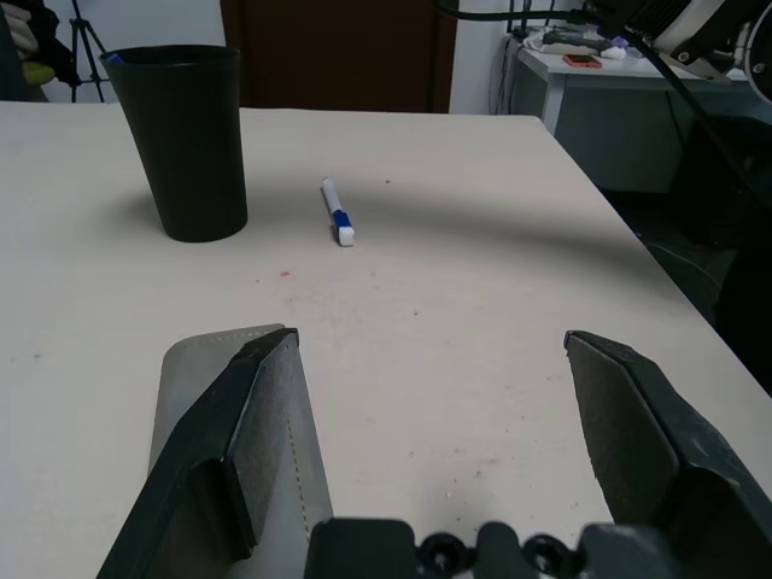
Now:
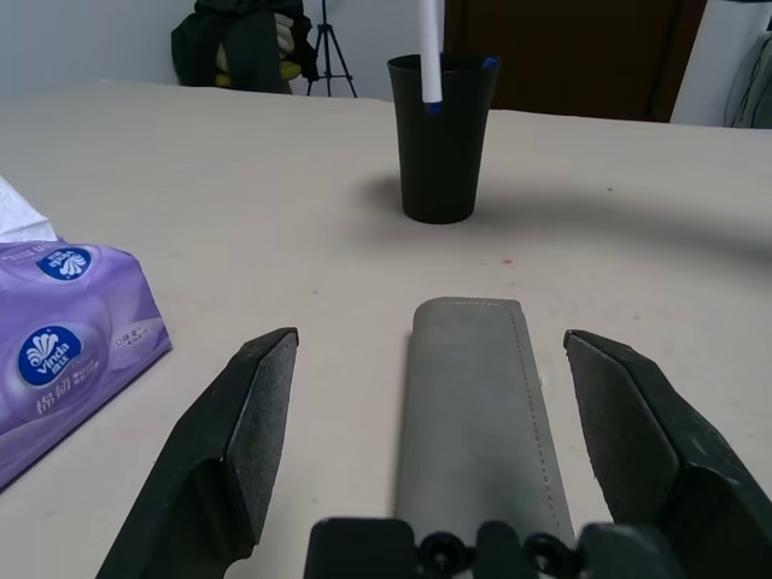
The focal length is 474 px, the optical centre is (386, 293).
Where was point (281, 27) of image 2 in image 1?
[15, 20]
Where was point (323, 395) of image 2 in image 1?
[44, 499]
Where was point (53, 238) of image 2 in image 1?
out of view
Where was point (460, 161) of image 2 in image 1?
[215, 168]
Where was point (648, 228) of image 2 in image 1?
[424, 217]
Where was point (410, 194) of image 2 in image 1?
[168, 211]
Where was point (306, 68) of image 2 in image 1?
[61, 70]
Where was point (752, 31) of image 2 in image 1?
[496, 33]
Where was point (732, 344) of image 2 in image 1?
[504, 323]
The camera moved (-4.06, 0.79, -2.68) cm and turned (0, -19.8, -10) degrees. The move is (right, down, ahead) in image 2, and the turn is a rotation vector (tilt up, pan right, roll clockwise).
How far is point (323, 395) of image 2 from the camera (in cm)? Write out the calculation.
Match in image 1: (44, 499)
Lens distortion: small
Corrected for the turn = (44, 499) rotated by (0, 19.8, 10) degrees = (226, 426)
Disparity in x = 226 - 323 = -97 px
Pixels from centre = 226 - 386 = -160 px
Depth = (focal length * move right - pixels from centre * move ahead) / disparity = (474 * (-4.06) - (-160) * (-2.68)) / (-97) = (-1924.44 - 428.8) / (-97) = -2353.24 / (-97) = 24.3 cm
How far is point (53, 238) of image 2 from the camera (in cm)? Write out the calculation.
Match in image 1: out of view, so can't triangulate
Depth by eye: about 23.2 cm
